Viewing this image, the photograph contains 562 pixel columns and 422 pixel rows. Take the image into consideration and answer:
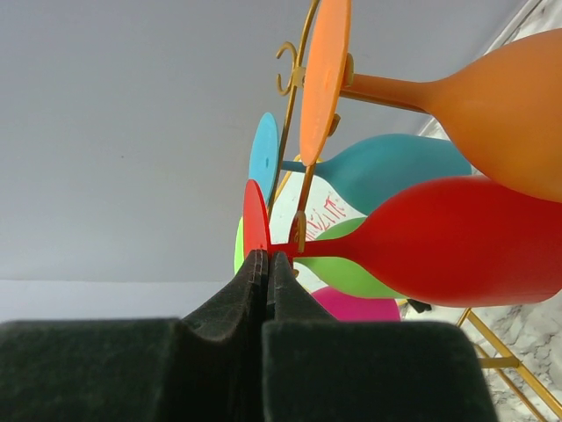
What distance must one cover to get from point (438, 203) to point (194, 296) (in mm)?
966

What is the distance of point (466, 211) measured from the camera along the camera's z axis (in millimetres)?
174

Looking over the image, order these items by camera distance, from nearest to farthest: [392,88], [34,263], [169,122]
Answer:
[392,88], [169,122], [34,263]

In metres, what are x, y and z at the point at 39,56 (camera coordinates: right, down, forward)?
(-0.295, -0.189, 0.411)

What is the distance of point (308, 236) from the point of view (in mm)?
597

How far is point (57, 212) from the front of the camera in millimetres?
667

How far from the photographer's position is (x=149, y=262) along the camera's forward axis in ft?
2.955

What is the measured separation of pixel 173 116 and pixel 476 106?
451 mm

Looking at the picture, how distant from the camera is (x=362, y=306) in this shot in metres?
0.341

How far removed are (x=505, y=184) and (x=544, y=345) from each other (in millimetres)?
321

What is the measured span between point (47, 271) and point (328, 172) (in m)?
0.886

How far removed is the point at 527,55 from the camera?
0.458 ft

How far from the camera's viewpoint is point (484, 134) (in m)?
0.148

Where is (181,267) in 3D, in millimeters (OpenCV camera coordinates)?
(-284, 150, 954)

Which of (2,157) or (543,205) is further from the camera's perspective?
(2,157)

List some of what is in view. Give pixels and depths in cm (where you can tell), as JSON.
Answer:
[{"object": "red wine glass", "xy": [465, 236]}, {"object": "rail", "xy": [292, 99], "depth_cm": 24.0}]

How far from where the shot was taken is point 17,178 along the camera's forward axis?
22.60 inches

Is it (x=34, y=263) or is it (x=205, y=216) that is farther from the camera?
(x=34, y=263)
